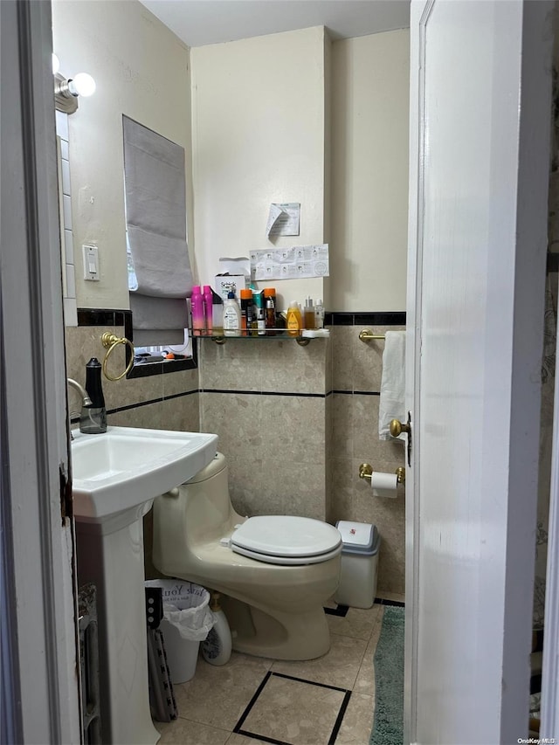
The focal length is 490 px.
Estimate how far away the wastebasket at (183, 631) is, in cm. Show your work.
Endpoints: (158, 579), (187, 682)
True size ≈ 37.2 cm
Size in pixels = √((187 − 158)² + (682 − 579)²) = 107 px
Distance from the camera = focal length × true size / size in pixels = 490 × 37.2 / 107 = 170.4 cm
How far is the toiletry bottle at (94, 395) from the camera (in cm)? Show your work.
Endpoints: (93, 357), (93, 434)
True size ≈ 24.6 cm
Size in pixels = 434 − 357 = 77 px
Distance from the camera = focal length × true size / size in pixels = 490 × 24.6 / 77 = 156.5 cm
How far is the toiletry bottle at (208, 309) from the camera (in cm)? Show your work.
Endpoints: (207, 285), (211, 334)
True size ≈ 21.8 cm
Size in pixels = √((211 − 207)² + (334 − 285)²) = 49 px
Distance from the camera = focal length × true size / size in pixels = 490 × 21.8 / 49 = 218.0 cm
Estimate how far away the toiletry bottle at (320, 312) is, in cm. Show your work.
Endpoints: (319, 299), (319, 329)
True size ≈ 12.7 cm
Size in pixels = 329 − 299 = 30 px
Distance from the camera = focal length × true size / size in pixels = 490 × 12.7 / 30 = 207.4 cm
